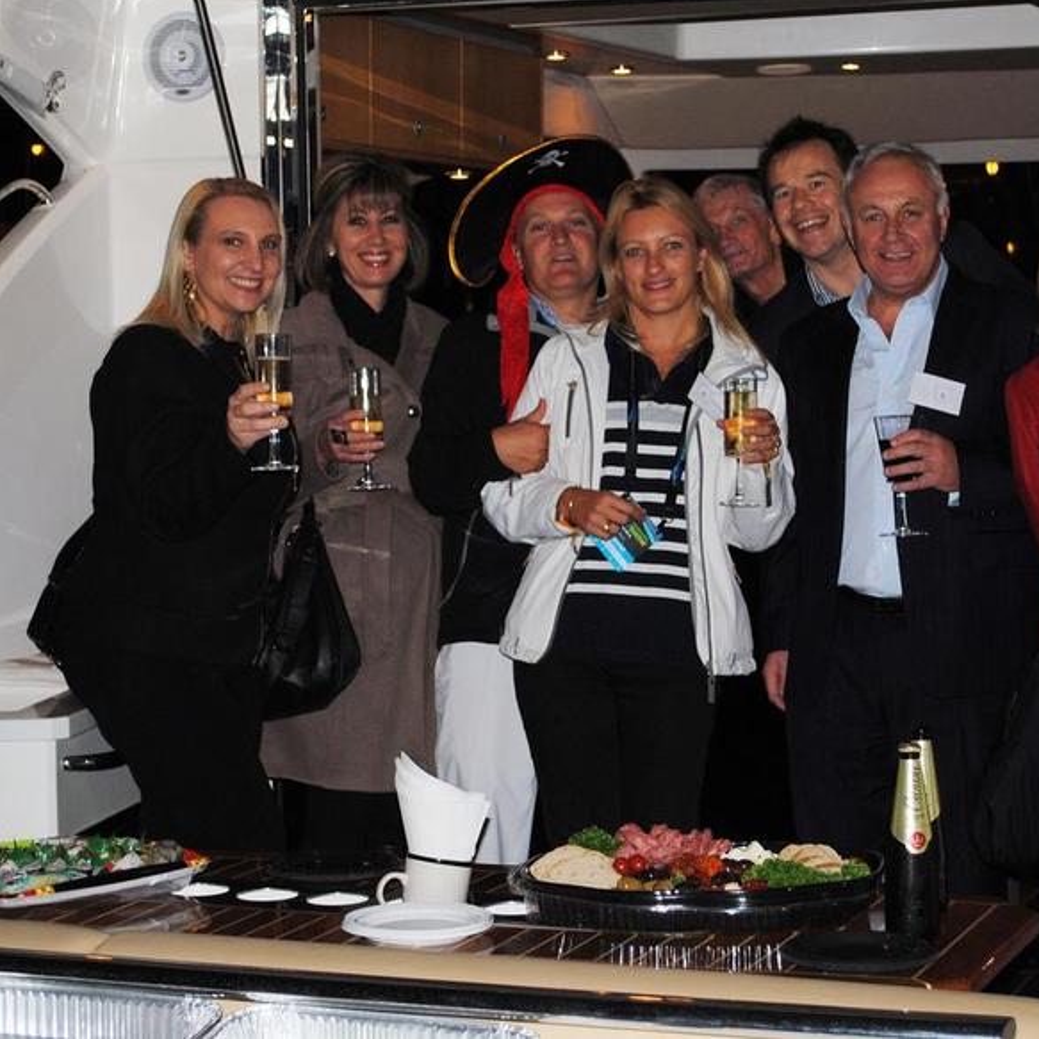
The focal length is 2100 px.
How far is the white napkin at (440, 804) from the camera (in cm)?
272.5
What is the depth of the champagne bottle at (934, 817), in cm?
269.3
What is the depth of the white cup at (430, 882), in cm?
270.5
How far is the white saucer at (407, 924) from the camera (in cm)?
257.4
